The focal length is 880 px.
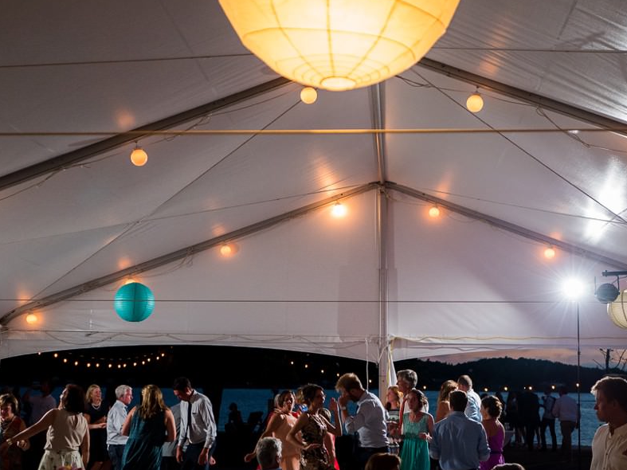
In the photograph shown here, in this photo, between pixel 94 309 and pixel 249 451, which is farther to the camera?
pixel 249 451

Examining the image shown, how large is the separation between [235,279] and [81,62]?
6.16 m

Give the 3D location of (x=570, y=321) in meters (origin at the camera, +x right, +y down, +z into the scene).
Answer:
(3.23, 1.09, 10.97)

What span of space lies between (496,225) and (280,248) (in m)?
2.70

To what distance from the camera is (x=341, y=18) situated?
7.03 ft

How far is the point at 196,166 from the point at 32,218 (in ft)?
5.32

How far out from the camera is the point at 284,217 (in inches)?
433

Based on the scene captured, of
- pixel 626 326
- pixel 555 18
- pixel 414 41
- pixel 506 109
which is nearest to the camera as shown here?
pixel 414 41

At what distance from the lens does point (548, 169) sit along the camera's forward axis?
807cm

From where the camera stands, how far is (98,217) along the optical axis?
883 cm

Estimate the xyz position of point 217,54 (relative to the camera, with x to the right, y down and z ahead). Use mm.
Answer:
(-642, -1194, 5948)

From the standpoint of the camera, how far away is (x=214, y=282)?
37.0ft

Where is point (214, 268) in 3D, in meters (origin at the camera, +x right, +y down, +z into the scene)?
(-1.27, 0.43, 11.25)

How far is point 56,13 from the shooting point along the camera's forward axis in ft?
15.3

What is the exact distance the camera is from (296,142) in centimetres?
839

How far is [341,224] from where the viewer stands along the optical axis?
10947 millimetres

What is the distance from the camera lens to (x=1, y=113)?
228 inches

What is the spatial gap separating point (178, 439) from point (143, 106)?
4.23m

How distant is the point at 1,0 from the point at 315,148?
4.60 meters

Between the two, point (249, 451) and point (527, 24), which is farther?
point (249, 451)

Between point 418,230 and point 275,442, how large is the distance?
5238 millimetres

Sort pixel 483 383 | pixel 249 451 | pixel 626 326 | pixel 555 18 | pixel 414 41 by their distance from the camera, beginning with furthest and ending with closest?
pixel 483 383
pixel 249 451
pixel 626 326
pixel 555 18
pixel 414 41

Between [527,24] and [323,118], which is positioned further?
[323,118]
